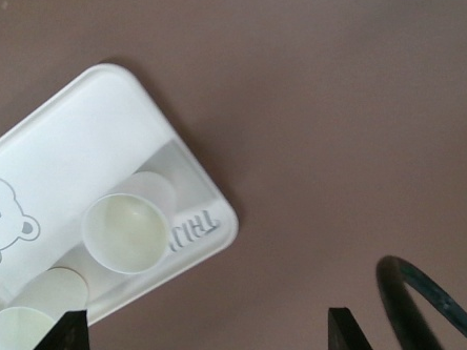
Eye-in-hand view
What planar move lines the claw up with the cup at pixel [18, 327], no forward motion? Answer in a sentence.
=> It needs 20 cm left and 12 cm down.
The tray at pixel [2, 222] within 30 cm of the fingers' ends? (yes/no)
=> no
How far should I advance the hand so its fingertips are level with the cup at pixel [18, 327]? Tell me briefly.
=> 21 cm along the approach axis.
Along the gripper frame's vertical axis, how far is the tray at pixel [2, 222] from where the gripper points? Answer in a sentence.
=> Move the gripper 3 cm down.
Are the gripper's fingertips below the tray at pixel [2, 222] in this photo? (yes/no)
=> Yes.
